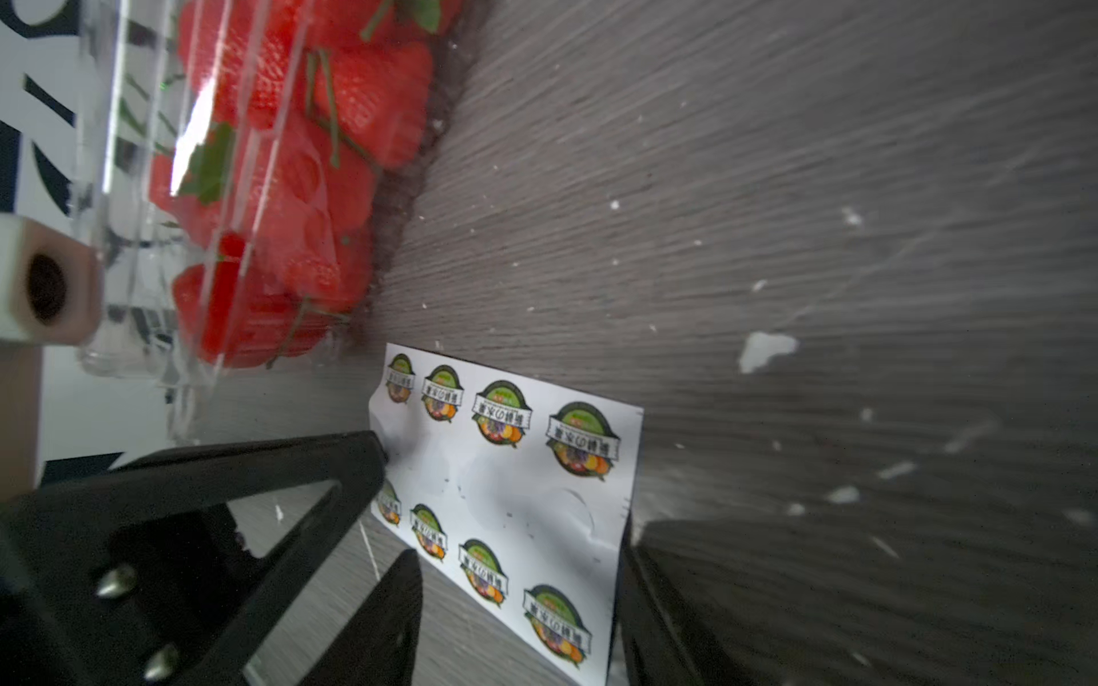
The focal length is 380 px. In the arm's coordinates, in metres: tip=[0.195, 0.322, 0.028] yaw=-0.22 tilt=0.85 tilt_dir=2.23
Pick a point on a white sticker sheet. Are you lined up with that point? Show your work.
White sticker sheet: pixel (505, 506)
Where the gripper would land if it went straight down: (531, 565)
Offset right in the picture ≈ -0.023 m
Offset up in the picture ≈ 0.005 m
Picture right, in the arm's axes = (cos(yaw), sin(yaw)) = (cos(-0.22), sin(-0.22)) = (0.976, -0.218)
Picture up, in the arm's axes = (-sin(yaw), cos(yaw)) = (0.218, 0.976)
Move = offset right × picture right + offset up × picture up = -0.023 × (0.976, -0.218) + 0.005 × (0.218, 0.976) = (-0.021, 0.010) m
Goal = tip + move = (0.195, 0.322) + (-0.021, 0.010) = (0.174, 0.332) m
Length of the move = √((-0.021)² + 0.010²) = 0.023 m
Lined up (within 0.02 m)? 0.023 ≥ 0.02, so no
